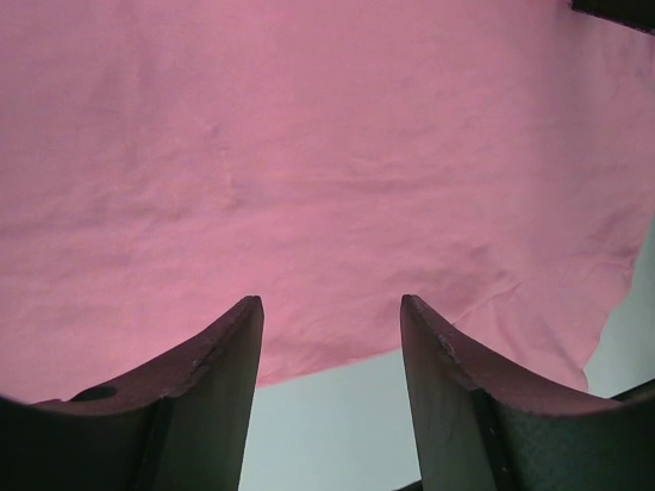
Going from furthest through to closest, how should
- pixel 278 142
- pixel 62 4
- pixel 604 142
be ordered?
pixel 604 142 > pixel 278 142 > pixel 62 4

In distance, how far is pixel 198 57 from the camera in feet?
0.736

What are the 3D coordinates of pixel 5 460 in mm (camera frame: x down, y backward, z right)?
(19, -40, -28)

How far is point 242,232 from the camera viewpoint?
25.7cm

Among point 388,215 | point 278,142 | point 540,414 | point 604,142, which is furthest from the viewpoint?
point 604,142

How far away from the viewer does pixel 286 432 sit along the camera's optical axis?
0.306 meters

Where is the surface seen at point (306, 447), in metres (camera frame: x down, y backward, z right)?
(0.139, -0.317, -0.014)

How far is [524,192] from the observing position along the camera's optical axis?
1.103ft

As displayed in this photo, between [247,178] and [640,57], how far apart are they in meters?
0.317

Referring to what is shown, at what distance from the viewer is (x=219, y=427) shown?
9.7 cm

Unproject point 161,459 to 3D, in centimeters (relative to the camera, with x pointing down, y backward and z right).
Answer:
(3.0, -6.5, -2.4)

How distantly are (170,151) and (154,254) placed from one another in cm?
5.3

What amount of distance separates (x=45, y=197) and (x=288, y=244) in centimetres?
12.3

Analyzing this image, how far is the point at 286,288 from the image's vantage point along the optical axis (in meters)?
0.277

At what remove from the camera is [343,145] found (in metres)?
0.268

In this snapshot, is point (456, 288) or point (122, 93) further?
point (456, 288)

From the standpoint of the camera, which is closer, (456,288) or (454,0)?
(454,0)

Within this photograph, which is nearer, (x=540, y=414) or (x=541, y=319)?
(x=540, y=414)

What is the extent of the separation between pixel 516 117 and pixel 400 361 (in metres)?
0.188

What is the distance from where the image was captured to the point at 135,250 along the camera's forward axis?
0.775ft

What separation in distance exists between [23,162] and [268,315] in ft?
0.476

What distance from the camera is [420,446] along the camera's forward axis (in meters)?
0.119
